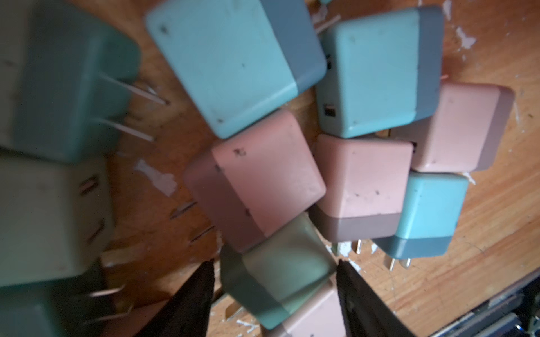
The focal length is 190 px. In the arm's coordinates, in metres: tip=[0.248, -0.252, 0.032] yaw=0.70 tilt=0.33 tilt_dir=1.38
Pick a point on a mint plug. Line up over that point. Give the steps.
Mint plug: pixel (286, 254)
Where the gripper would land: (273, 269)
Gap right in the image ≈ 0.003 m
Gap up in the image ≈ 0.018 m
Image right, in the arm's axes = (cos(yaw), sin(yaw)) = (cos(0.70), sin(0.70)) = (0.765, 0.644)
Image up, in the arm's axes = (-sin(yaw), cos(yaw)) = (-0.644, 0.765)
Move = gap right × image right + gap up × image up = 0.003 × (0.765, 0.644) + 0.018 × (-0.644, 0.765) = (-0.009, 0.016) m
Goal = tip + move = (0.248, -0.252) + (-0.009, 0.016) = (0.239, -0.236) m
Length of the move = √((-0.009)² + 0.016²) = 0.018 m
Lined up before the move (within 0.02 m)? 0.018 < 0.02, so yes
